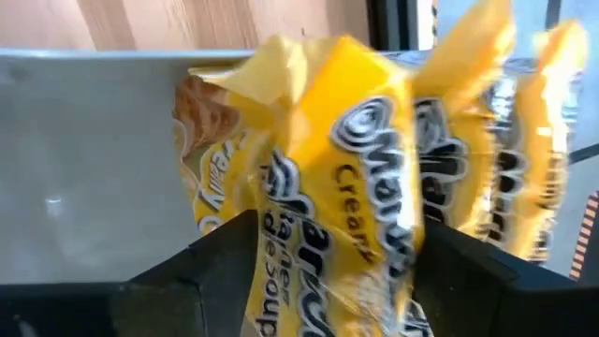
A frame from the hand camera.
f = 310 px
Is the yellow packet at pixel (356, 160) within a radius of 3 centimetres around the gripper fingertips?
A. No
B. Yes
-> A
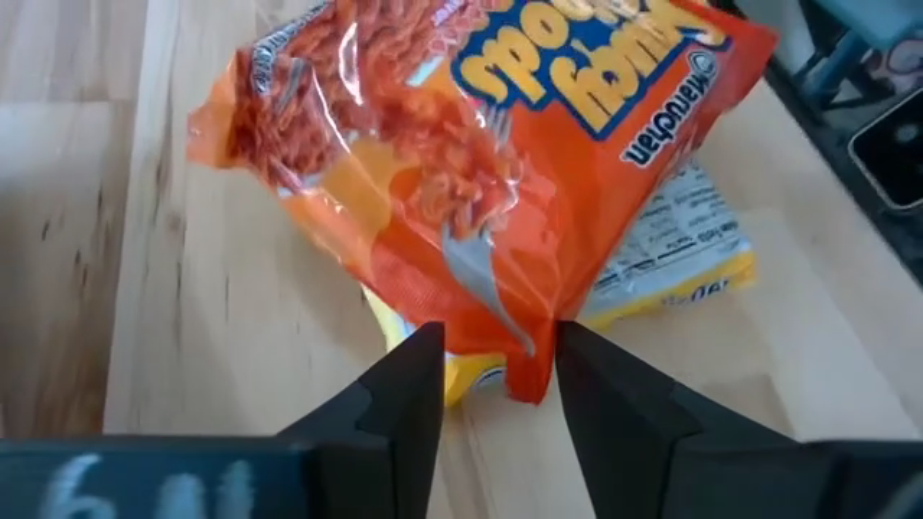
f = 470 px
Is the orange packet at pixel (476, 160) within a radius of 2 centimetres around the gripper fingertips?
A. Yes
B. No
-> B
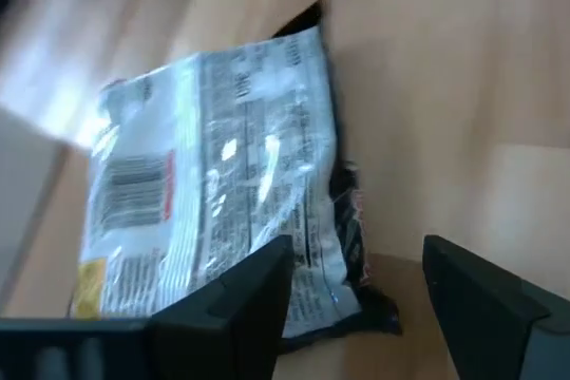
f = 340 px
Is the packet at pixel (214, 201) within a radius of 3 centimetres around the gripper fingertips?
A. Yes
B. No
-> B
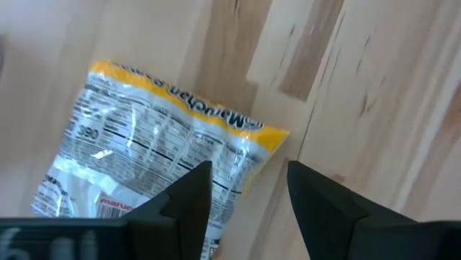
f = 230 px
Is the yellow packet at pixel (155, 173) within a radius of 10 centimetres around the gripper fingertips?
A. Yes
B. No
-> A
